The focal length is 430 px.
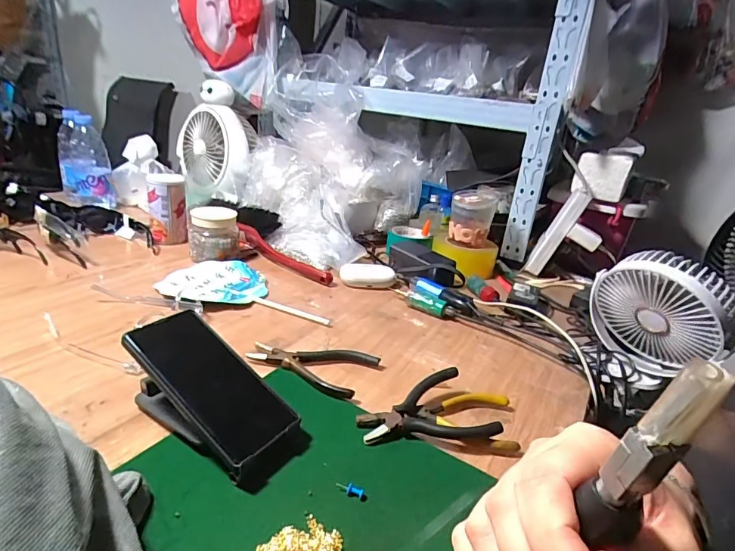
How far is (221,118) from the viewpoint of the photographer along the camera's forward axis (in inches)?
37.91

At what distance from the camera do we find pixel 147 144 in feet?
3.395

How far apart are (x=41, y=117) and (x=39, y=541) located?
254.4 centimetres

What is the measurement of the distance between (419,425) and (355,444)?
62 millimetres

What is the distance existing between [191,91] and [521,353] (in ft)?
6.541

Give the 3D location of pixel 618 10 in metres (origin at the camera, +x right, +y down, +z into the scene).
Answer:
(0.443, -0.468, 0.760)

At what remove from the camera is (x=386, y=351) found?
535 millimetres

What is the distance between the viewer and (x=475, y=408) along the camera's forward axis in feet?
1.498

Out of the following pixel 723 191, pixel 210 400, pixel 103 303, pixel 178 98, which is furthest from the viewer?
pixel 178 98

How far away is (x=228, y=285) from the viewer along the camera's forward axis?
2.134ft

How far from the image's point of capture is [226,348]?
0.412m

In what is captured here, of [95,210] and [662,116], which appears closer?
[95,210]

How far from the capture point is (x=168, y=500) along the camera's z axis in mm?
320

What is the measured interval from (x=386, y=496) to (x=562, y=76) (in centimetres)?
74.8

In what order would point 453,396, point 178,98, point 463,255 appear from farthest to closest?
point 178,98 → point 463,255 → point 453,396

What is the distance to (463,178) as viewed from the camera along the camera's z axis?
40.38 inches

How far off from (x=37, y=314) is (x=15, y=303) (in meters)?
0.056

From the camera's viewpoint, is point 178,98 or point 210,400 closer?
point 210,400

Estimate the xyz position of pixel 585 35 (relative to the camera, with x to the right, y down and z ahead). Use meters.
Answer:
(0.363, -0.399, 0.717)

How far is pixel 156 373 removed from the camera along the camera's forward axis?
368 mm

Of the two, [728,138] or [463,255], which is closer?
[463,255]

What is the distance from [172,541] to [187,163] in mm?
937

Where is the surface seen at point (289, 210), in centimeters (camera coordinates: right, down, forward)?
(-15.4, -12.9, 84.6)
